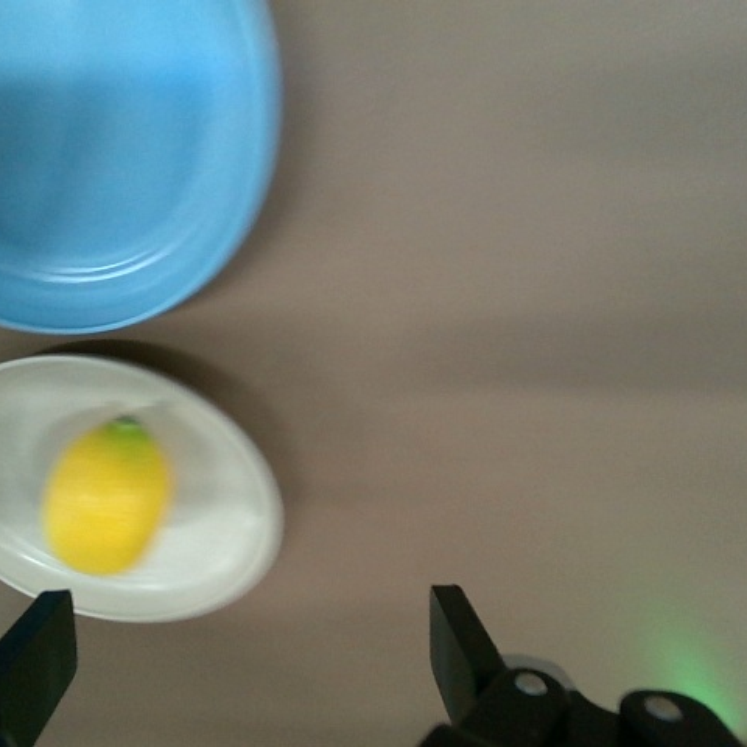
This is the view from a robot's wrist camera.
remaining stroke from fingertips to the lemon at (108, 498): 14.6 centimetres
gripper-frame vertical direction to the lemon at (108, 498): Down
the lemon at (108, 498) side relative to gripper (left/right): Left
